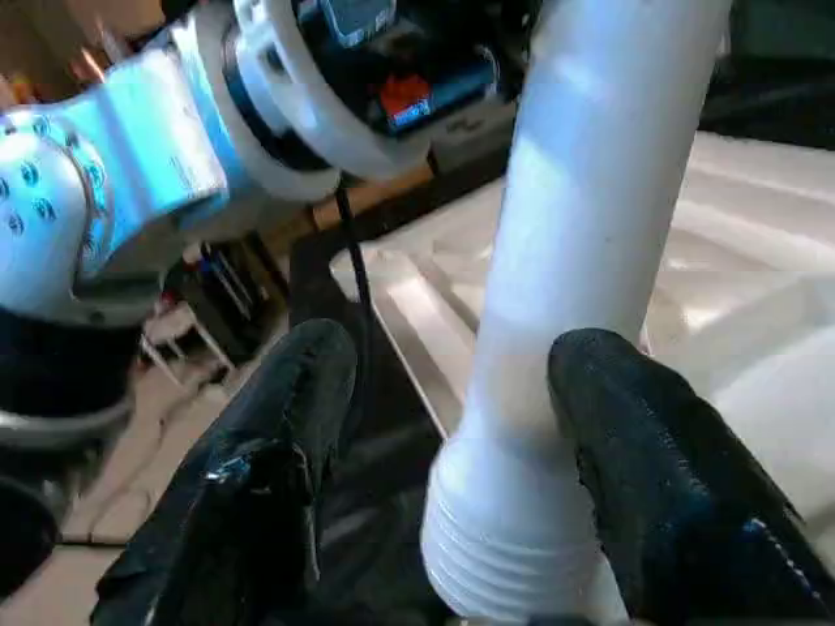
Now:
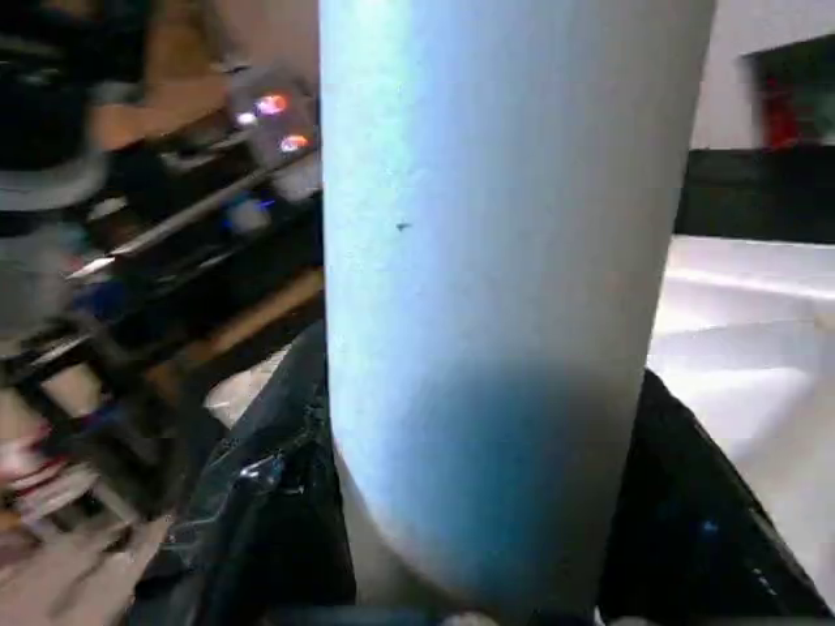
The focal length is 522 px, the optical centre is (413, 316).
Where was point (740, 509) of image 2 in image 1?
on the gripper
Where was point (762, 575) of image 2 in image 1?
on the gripper
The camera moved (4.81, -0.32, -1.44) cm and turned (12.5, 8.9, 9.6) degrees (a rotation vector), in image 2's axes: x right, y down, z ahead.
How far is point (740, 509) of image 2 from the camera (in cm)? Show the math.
Same point in image 1: it moves with the camera, so can't triangulate
Depth by eye ~ 6.4 cm
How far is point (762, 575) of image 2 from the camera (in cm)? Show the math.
Same point in image 1: it moves with the camera, so can't triangulate
Depth by eye ~ 5.7 cm
